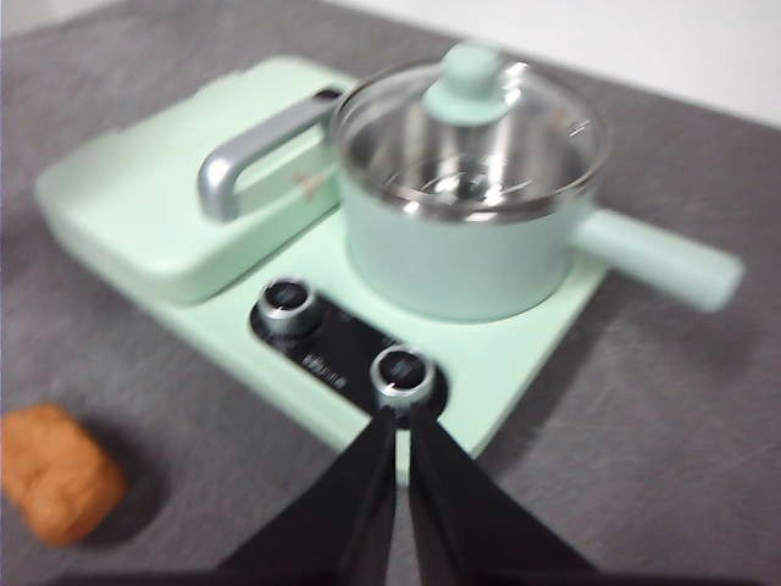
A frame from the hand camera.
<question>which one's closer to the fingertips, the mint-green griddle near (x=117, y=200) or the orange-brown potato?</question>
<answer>orange-brown potato</answer>
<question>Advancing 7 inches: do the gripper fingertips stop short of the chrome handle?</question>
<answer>yes</answer>
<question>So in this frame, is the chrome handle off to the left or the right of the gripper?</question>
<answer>left</answer>
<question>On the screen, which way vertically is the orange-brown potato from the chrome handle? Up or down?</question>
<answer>down</answer>
